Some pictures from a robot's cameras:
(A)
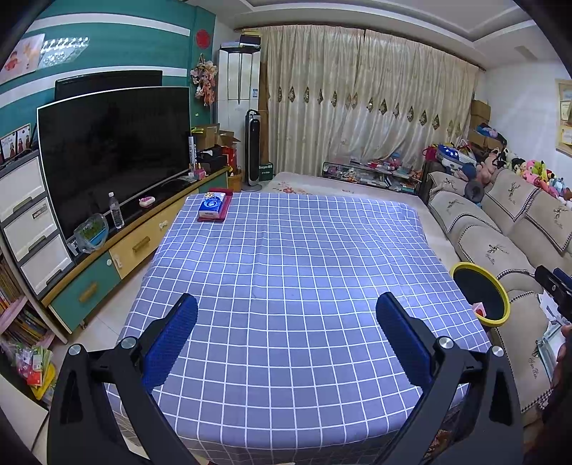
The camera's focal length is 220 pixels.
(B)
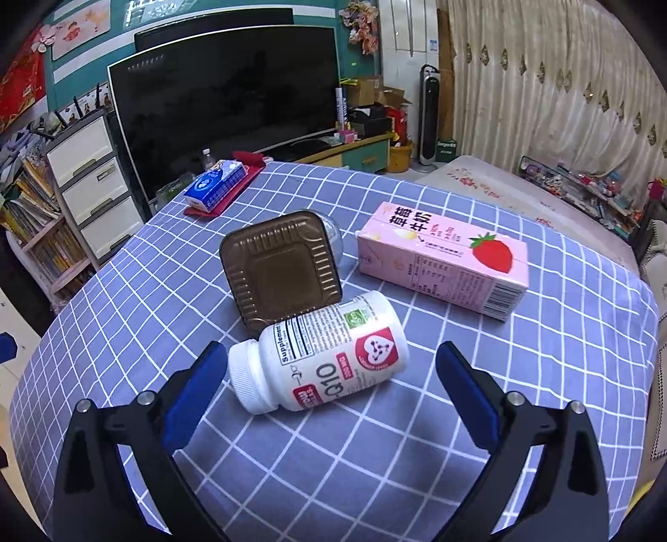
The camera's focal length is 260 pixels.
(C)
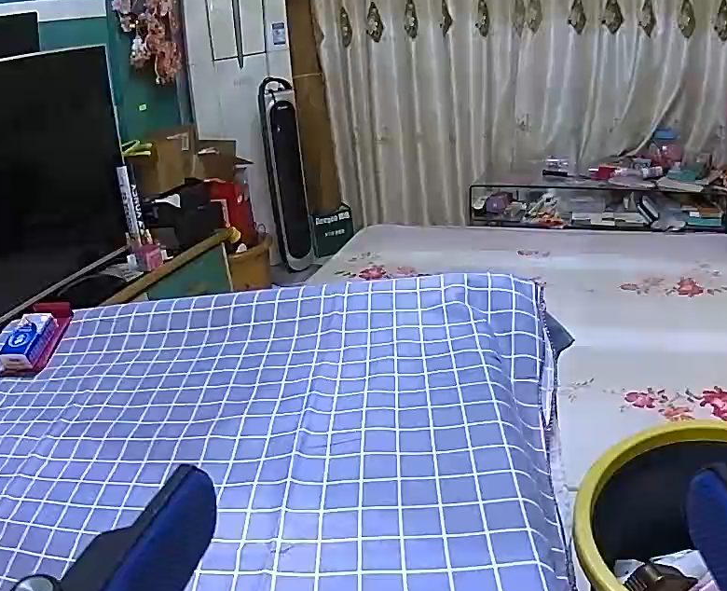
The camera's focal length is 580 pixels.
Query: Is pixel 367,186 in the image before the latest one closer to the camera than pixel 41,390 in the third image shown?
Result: Yes
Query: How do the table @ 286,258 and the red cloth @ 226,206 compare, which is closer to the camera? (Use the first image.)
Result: table
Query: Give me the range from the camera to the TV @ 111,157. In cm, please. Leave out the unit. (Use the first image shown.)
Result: 109.4
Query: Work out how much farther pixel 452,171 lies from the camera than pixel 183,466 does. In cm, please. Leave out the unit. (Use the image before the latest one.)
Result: 154.0
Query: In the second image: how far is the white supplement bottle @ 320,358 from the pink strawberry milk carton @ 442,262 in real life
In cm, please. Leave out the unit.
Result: 9.5
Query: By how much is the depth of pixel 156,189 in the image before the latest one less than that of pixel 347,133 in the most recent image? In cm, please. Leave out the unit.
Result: 195.2
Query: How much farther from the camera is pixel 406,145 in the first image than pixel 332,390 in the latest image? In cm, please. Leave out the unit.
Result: 193.6
